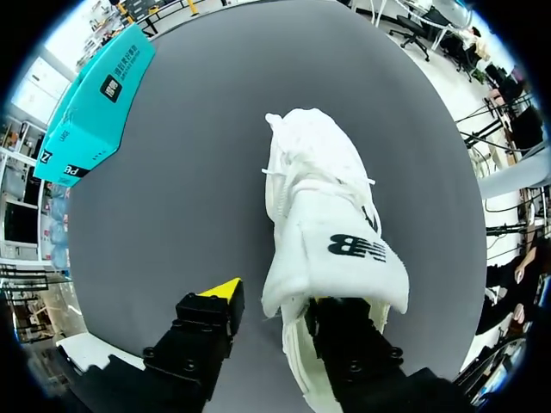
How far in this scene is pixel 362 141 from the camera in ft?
0.681

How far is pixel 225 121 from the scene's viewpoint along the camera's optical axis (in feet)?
0.746

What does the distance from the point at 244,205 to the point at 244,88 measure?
0.616ft

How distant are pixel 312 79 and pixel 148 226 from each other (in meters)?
0.334

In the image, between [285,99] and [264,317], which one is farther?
[285,99]

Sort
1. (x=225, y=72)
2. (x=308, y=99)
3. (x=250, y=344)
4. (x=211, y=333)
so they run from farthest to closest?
(x=225, y=72)
(x=308, y=99)
(x=250, y=344)
(x=211, y=333)

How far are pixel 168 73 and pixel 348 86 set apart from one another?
37.3 centimetres

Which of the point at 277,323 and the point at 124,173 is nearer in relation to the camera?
the point at 277,323

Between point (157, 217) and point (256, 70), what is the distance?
28.3 centimetres

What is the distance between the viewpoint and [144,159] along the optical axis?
0.765ft

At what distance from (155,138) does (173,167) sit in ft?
0.260

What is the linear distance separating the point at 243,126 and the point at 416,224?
0.268 meters

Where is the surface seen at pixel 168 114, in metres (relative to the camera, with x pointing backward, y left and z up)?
(-0.242, 0.182, 0.168)

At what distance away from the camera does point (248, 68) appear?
242 mm

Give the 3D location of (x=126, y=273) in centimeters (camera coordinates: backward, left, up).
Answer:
(-21.0, 24.0, -10.1)

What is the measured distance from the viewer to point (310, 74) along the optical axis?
230 mm

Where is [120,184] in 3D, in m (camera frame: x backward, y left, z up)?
(-0.233, 0.271, 0.047)

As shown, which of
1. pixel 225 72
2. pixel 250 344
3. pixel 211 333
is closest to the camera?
pixel 211 333

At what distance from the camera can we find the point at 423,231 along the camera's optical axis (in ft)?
0.605

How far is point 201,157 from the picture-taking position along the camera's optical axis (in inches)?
8.76

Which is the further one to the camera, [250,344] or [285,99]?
[285,99]

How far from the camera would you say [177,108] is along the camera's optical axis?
242mm

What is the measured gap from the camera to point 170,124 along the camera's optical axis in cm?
23.8
